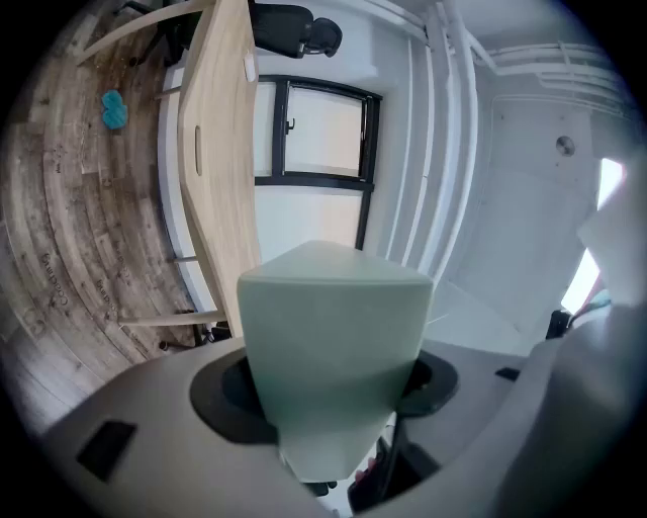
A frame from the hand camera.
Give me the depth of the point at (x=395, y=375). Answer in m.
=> 0.064 metres
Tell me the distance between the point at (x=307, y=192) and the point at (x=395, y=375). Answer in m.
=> 1.365 metres
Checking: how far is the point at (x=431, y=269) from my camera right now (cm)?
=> 98.5 centimetres
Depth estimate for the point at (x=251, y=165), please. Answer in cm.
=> 73.9 centimetres
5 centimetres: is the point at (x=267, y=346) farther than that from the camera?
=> yep
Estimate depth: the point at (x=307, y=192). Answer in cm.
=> 126.1 centimetres
